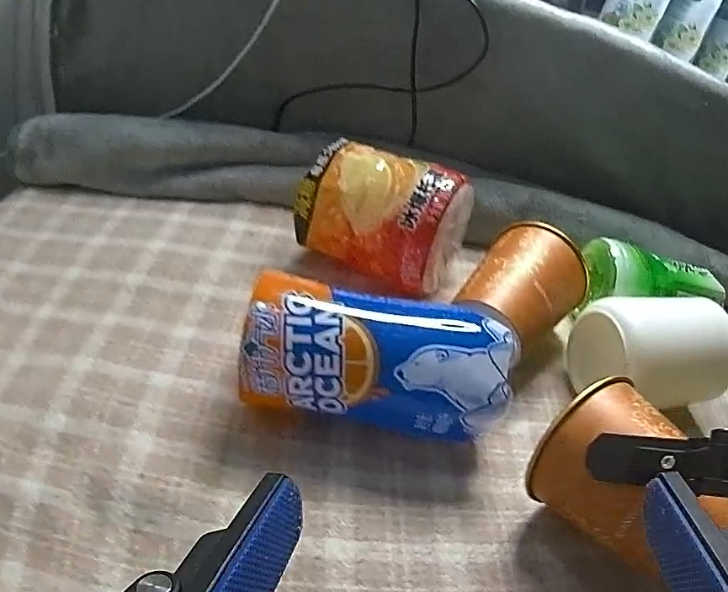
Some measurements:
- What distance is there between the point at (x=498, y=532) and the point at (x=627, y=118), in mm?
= 346
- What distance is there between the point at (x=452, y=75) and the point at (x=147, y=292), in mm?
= 267
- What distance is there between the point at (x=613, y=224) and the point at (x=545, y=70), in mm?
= 142
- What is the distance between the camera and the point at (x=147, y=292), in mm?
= 300
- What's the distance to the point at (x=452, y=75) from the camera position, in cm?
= 37.3
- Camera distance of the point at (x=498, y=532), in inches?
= 8.4
